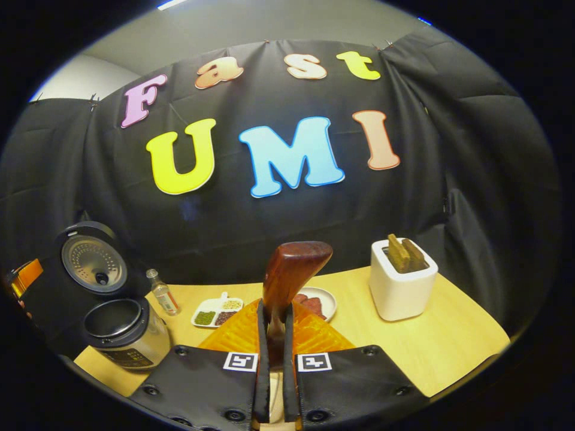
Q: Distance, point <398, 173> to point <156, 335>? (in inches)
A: The distance of point <398, 173> from point <156, 335> is about 40.7 inches.
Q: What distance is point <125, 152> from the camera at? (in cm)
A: Along the camera's viewing axis, point <125, 152> is 63.6 centimetres out.
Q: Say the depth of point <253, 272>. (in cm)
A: The range from the camera to point <253, 272> is 75.2 centimetres.
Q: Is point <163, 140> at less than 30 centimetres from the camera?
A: nope
